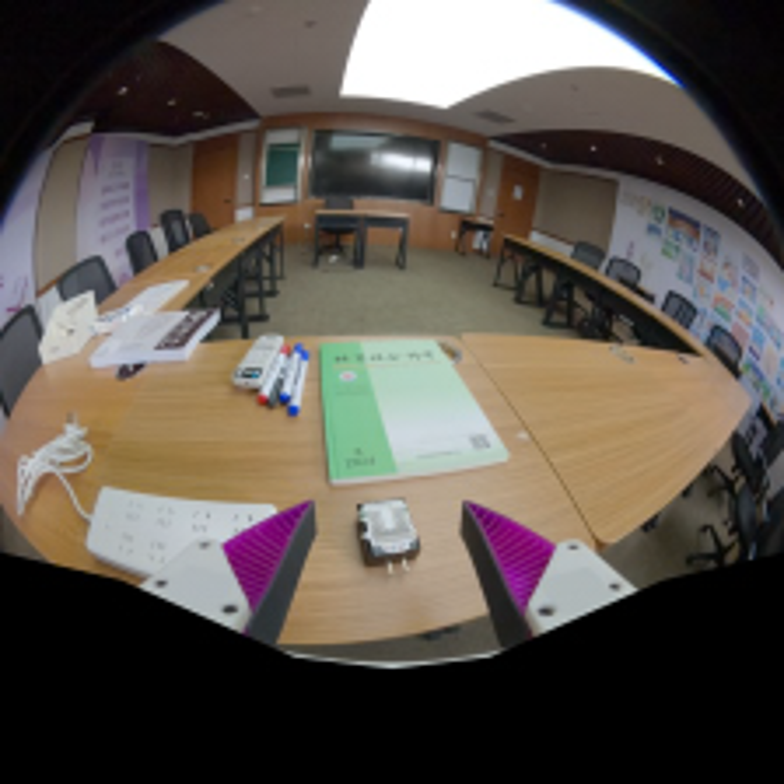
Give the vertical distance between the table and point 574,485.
About 0 mm.
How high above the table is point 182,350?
About 19 mm.
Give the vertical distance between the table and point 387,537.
About 29 mm.
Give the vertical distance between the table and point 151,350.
About 22 mm.
